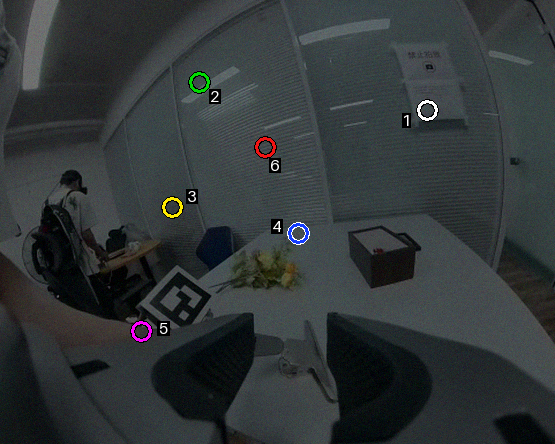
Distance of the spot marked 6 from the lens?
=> Approx. 109.6cm.
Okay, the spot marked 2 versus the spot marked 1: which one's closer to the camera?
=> The spot marked 1.
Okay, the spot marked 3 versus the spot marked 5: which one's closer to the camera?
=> The spot marked 5.
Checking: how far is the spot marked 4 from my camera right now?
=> Approx. 99.0cm.
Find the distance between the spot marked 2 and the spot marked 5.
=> Approx. 168.7cm.
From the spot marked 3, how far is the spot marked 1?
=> Approx. 219.1cm.
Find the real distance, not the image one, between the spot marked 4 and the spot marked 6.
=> Approx. 59.9cm.
